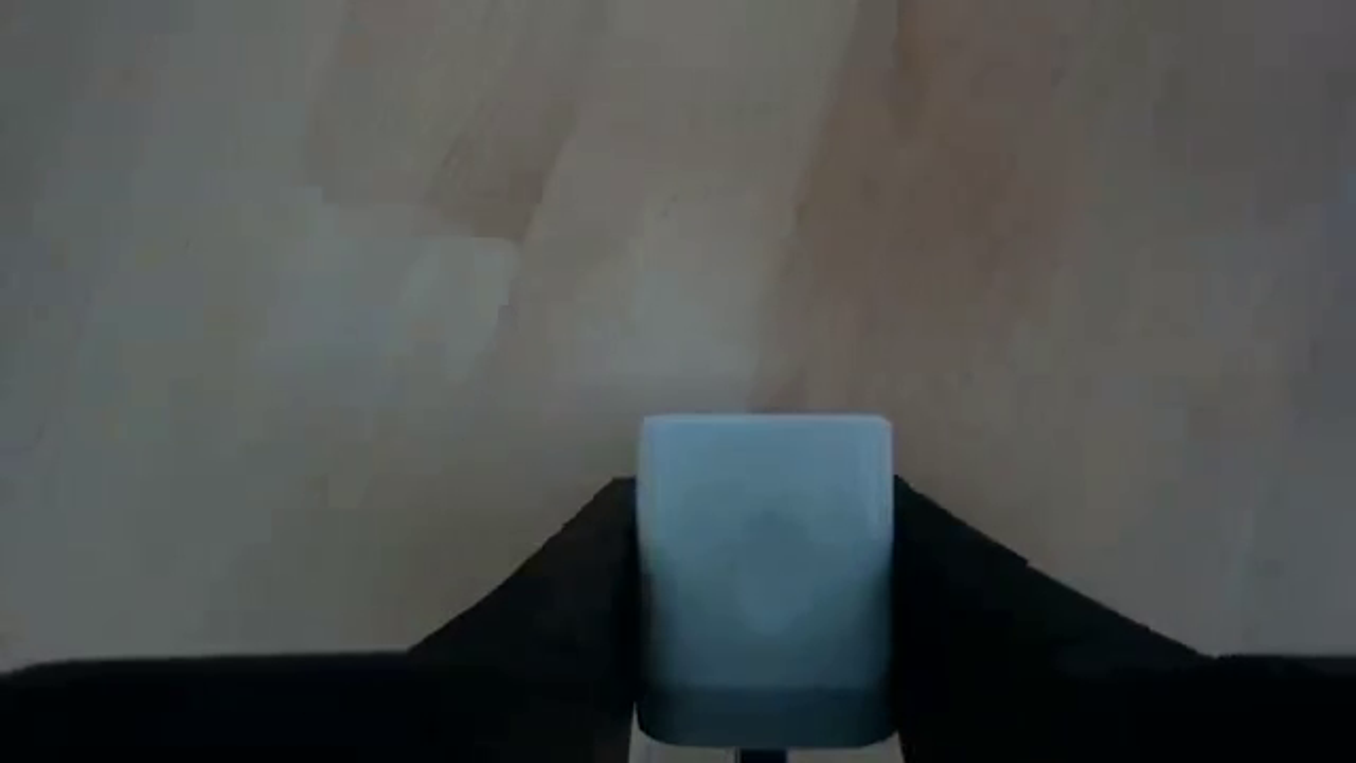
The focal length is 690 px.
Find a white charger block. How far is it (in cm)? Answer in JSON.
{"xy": [765, 488], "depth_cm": 8.2}
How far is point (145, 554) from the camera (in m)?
0.105
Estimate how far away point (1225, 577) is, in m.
0.107
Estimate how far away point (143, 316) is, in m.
0.109
